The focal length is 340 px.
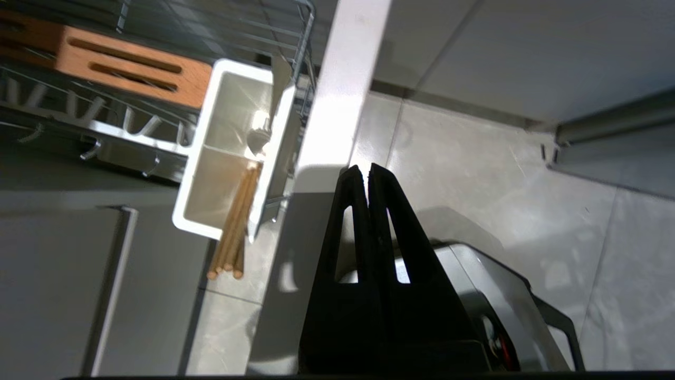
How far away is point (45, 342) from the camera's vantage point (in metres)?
0.367

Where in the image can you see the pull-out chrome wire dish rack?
(253, 37)

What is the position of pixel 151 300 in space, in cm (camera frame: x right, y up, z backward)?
(-30.6, -17.5, -56.9)

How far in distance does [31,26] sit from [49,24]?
1.9 centimetres

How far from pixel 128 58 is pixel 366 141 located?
63.8 centimetres

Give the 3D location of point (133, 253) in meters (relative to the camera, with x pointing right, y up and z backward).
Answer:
(-0.285, -0.082, -0.483)

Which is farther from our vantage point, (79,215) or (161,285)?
(161,285)

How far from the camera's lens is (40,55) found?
14.86 inches

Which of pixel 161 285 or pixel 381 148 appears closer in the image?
pixel 161 285

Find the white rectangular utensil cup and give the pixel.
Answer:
[208, 153]

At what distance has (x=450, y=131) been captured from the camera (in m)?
0.888

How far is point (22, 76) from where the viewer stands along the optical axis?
39.8 centimetres

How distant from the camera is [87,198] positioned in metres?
0.387

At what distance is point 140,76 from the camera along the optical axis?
14.55 inches

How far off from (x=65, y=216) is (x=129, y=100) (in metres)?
0.149

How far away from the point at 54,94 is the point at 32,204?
177 mm

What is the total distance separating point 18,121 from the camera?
0.400 m

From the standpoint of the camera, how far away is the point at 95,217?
400 mm
